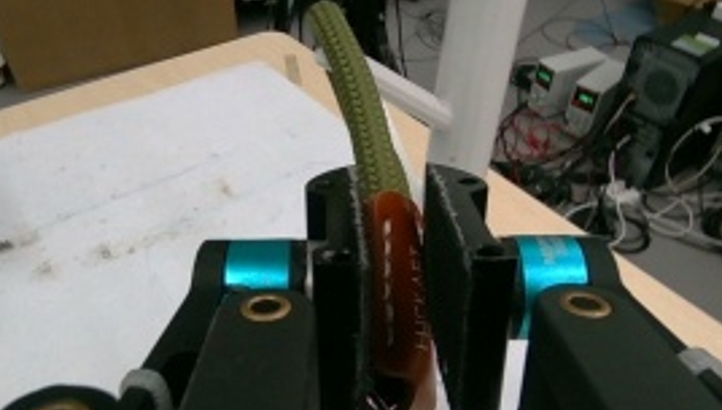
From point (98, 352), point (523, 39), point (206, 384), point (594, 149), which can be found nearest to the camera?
point (206, 384)

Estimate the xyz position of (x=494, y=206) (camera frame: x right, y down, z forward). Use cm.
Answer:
(9.9, 0.2, 44.1)

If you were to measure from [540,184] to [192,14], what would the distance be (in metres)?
1.280

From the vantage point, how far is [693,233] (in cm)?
141.6

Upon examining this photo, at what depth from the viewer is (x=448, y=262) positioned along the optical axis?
0.096 m

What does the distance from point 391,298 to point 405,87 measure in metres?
0.078

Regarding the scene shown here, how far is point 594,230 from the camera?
1.439m

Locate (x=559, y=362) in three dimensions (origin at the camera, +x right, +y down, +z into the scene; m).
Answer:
(0.023, 0.019, 0.068)

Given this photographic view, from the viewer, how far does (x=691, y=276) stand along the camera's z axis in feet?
4.336

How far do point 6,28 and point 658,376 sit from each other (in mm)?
2088

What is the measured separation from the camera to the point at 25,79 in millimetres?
1861

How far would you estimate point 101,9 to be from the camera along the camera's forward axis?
6.102ft

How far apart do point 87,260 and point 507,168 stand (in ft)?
4.477

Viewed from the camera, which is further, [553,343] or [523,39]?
[523,39]

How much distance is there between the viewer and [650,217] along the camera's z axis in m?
1.462

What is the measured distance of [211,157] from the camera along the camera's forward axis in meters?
0.475

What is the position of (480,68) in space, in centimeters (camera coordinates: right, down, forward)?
(3.3, -3.8, 16.8)

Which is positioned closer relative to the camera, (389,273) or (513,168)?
(389,273)

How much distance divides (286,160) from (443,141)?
304 millimetres

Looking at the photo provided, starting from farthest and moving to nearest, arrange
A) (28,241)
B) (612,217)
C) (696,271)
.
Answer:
(612,217)
(696,271)
(28,241)

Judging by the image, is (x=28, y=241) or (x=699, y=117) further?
(x=699, y=117)

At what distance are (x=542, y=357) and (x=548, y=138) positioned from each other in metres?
1.723

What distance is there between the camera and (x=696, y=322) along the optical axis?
35.9 centimetres
